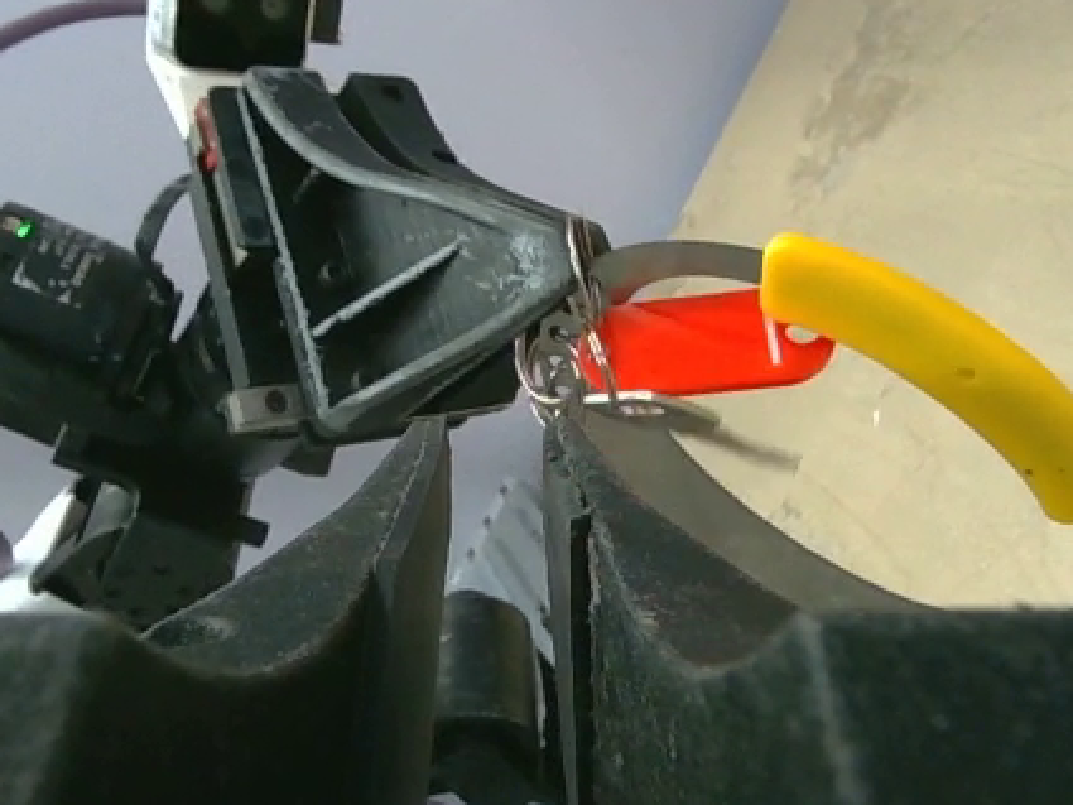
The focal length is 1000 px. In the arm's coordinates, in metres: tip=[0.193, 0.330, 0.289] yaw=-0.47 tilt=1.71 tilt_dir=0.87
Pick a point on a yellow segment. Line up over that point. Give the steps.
Yellow segment: at (879, 314)
Where the gripper would land: right of the image
Gap right in the image ~ 0.039 m (as if seen from straight overhead; perspective puts the point's pixel left of the landing spot)
Gap up in the image ~ 0.028 m
Image right, in the arm's axes = (cos(yaw), sin(yaw)) = (cos(-0.47), sin(-0.47)) = (0.892, -0.453)
Image up, in the arm's axes = (-sin(yaw), cos(yaw)) = (0.453, 0.892)
Move = gap right * image right + gap up * image up = 0.039 * (0.892, -0.453) + 0.028 * (0.453, 0.892) = (0.047, 0.007) m
Target = tip + move = (0.193, 0.330) + (0.047, 0.007) = (0.240, 0.337) m
Distance to move = sqrt(0.047**2 + 0.007**2) = 0.048 m
Lined up before moving (within 0.02 m)? 0.048 >= 0.02, so no
